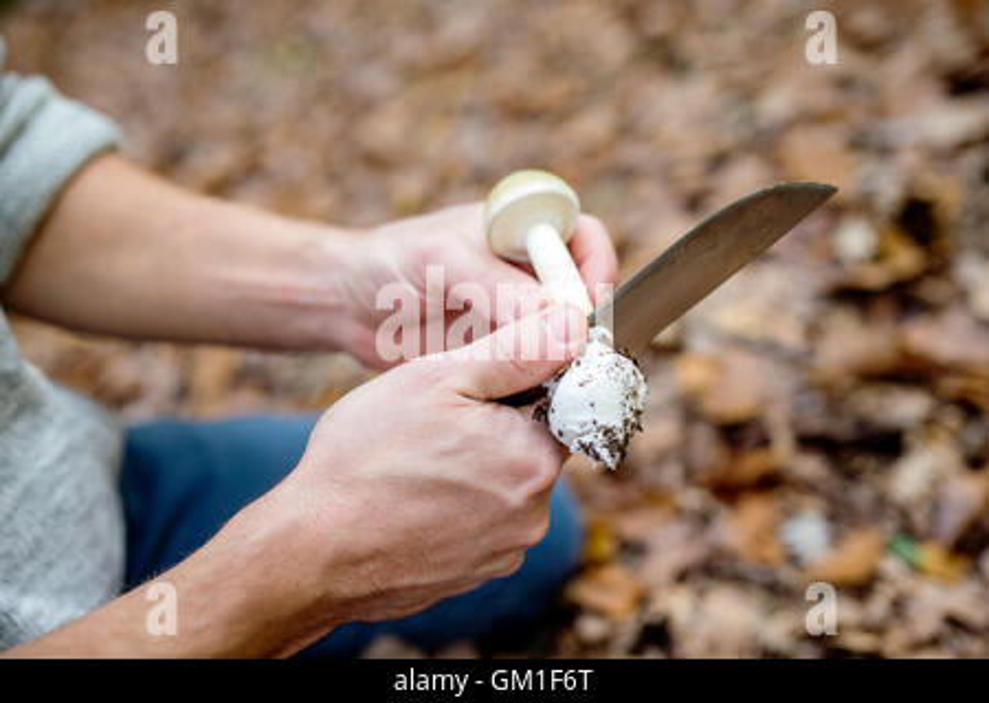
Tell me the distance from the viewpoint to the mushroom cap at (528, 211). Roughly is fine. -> Around 43 cm.
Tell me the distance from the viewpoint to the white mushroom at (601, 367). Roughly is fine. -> Around 39 cm.
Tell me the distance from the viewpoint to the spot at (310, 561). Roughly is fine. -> Around 37 cm.
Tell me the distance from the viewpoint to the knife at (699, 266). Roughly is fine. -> Around 41 cm.
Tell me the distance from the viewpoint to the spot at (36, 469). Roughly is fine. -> Around 43 cm.
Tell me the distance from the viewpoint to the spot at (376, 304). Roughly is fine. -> Around 49 cm.
